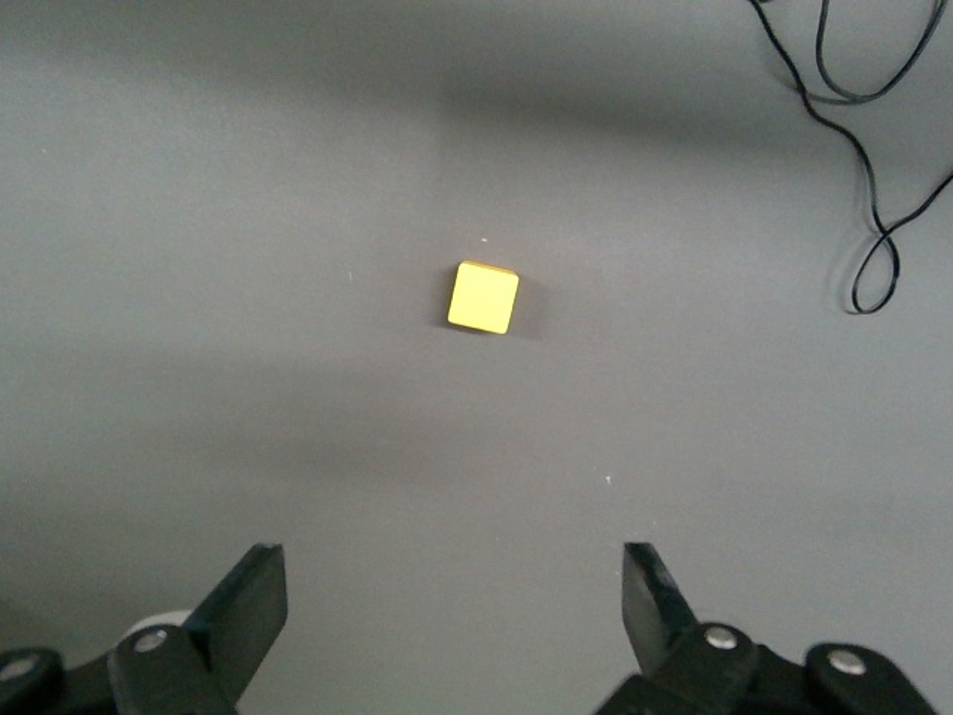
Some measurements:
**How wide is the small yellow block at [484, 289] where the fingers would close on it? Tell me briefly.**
The breadth of the small yellow block at [484, 289] is about 0.050 meters.

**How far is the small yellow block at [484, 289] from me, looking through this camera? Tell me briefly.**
The small yellow block at [484, 289] is at a depth of 0.472 meters.

